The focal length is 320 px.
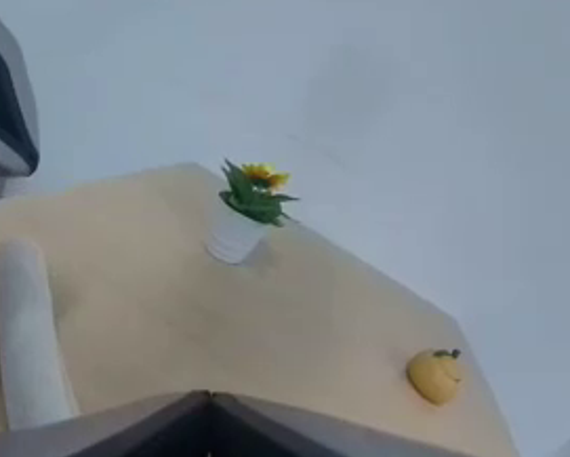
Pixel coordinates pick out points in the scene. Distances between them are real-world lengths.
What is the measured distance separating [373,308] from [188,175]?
1.960 ft

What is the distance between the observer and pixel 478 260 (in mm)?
957

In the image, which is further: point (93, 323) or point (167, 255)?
point (167, 255)

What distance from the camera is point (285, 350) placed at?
428 mm

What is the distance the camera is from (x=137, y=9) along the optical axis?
90.4 cm

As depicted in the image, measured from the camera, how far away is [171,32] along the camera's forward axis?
0.914m

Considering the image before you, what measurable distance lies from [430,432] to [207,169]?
914 millimetres

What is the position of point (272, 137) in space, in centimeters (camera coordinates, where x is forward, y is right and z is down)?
(96.1, -3.4, -27.8)

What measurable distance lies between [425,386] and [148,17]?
1.276 meters

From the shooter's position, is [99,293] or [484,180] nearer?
[99,293]

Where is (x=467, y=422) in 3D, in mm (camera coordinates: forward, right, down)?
(509, 349, 342)

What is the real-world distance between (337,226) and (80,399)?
87.3 cm

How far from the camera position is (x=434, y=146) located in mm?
893

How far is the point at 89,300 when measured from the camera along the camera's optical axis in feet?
1.001

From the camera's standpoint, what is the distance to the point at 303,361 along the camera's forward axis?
429 millimetres

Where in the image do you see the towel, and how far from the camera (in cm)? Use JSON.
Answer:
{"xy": [30, 329], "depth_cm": 20.9}

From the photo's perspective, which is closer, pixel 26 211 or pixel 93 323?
pixel 93 323

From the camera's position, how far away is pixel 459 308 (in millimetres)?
1005
